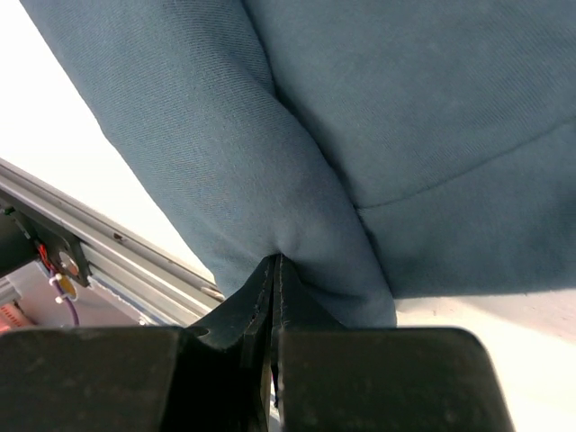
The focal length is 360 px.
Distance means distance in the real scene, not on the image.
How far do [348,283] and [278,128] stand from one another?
0.064 m

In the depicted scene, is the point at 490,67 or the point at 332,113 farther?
the point at 332,113

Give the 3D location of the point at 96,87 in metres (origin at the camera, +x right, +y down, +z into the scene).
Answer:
(-0.075, -0.051, 0.136)

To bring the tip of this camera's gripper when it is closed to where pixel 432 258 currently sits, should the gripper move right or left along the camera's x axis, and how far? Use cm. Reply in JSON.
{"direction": "right", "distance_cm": 5.9}

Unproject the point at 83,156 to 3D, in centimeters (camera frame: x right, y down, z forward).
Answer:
(-14.2, -4.3, 24.3)

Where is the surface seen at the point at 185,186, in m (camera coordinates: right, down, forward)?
(-0.041, -0.013, 0.140)

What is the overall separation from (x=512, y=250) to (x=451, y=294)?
0.030 metres

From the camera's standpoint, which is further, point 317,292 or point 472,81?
point 317,292

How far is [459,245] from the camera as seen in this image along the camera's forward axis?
0.406ft

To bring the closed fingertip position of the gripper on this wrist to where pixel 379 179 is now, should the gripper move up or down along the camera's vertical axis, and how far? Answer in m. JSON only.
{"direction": "up", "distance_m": 0.033}

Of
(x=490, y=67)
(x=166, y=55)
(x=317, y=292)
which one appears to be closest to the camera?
(x=490, y=67)

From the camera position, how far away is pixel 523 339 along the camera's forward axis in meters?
0.130

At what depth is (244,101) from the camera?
0.384 feet

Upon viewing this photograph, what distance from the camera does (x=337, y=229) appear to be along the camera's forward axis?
0.131m

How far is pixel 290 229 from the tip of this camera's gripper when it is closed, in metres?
0.025

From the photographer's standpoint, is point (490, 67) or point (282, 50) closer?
point (490, 67)

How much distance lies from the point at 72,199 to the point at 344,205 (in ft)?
0.834

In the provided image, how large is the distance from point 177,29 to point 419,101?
0.255ft

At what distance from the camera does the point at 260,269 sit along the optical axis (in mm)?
126

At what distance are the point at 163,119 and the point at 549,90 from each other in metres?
0.118

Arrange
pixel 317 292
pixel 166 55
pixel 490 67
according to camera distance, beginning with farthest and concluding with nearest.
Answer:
pixel 317 292
pixel 166 55
pixel 490 67

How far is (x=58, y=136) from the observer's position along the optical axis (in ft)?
0.816

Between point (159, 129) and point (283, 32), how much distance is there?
56mm

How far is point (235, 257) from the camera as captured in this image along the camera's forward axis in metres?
0.157

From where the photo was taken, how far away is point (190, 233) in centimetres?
16.3

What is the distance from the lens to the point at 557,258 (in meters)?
0.107

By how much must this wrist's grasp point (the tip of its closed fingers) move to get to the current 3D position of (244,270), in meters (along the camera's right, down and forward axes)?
(-0.015, 0.004, 0.011)
